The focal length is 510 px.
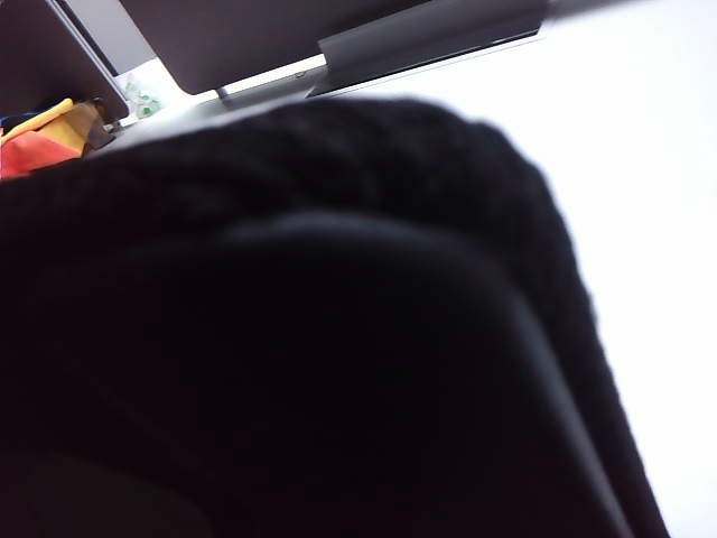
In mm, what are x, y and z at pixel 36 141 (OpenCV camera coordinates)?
(-748, -286, 1164)

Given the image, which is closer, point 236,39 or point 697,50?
point 697,50

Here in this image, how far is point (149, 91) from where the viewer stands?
1300 mm

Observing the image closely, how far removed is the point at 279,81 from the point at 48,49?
0.632 metres

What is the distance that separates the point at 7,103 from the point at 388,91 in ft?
3.820

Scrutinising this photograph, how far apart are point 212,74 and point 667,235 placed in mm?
1004

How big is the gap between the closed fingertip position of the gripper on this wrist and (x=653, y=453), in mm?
191

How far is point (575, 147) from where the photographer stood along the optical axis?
424mm

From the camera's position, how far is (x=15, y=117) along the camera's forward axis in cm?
123.2

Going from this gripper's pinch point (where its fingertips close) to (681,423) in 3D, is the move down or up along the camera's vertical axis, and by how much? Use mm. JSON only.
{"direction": "down", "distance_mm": 32}

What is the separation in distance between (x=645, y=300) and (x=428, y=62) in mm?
552

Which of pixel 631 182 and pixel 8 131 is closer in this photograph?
pixel 631 182

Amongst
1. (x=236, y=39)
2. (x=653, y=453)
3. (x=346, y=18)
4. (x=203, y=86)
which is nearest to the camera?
(x=653, y=453)

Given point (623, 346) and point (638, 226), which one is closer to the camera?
point (623, 346)

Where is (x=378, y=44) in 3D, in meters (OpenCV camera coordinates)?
(0.021, -0.356, 0.817)

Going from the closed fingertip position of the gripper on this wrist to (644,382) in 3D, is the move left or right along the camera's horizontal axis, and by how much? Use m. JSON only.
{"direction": "right", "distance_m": 0.145}

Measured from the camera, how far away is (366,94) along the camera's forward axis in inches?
29.16

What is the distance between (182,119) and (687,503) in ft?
3.691

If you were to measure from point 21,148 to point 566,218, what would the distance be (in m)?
1.235

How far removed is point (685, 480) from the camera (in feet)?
0.691

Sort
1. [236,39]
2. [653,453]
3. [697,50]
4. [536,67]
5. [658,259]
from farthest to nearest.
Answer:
1. [236,39]
2. [536,67]
3. [697,50]
4. [658,259]
5. [653,453]

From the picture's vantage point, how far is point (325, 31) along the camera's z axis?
2.955 ft

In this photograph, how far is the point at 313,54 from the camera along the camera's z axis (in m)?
0.945

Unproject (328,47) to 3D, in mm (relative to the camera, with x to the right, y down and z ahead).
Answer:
(-61, -371, 862)

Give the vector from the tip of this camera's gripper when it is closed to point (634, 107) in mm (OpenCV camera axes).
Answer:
(237, -173, 338)

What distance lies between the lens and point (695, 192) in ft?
1.081

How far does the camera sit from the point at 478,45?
694mm
